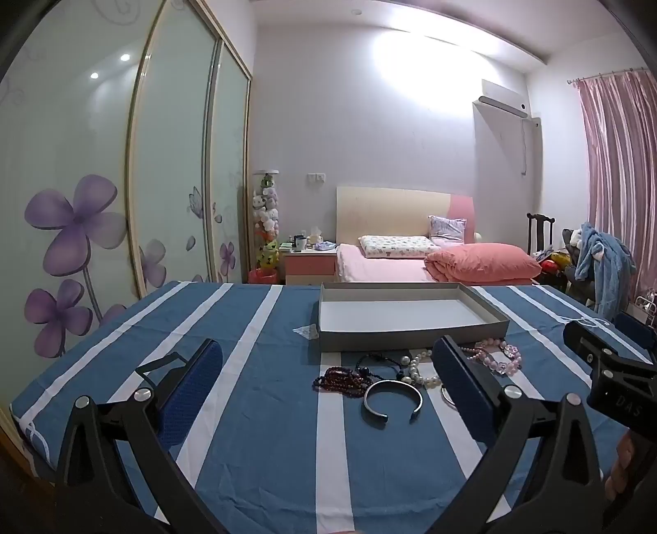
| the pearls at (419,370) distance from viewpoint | 30.6 cm |
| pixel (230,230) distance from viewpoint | 203.4 cm |
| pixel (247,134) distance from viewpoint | 221.8 cm |
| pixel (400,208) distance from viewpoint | 238.0 cm |
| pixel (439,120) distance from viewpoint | 220.7 cm |
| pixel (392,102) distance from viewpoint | 215.9 cm |
